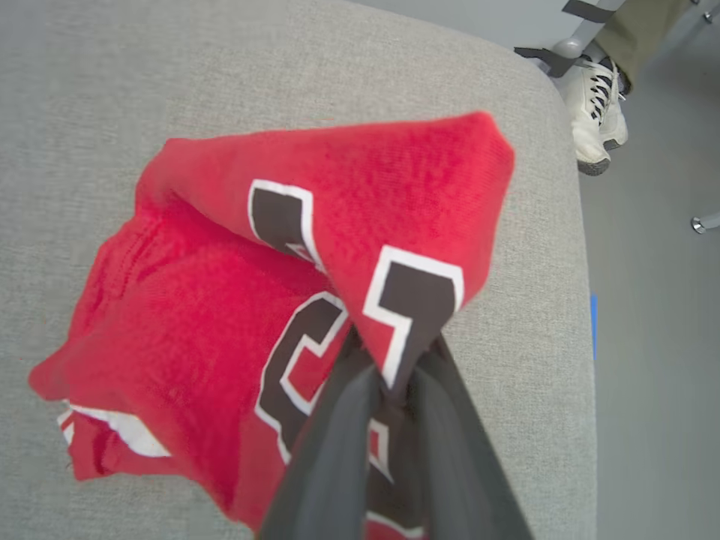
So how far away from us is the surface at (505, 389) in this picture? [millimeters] Roughly 239 mm from the viewpoint.
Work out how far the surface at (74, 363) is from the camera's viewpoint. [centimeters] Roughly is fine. 16 cm or so.
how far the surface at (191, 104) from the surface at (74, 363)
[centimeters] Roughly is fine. About 17 cm apart.
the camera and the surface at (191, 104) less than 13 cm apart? No
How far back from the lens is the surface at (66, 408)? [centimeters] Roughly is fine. Approximately 19 cm.
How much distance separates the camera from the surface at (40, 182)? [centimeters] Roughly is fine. It's about 22 cm away.
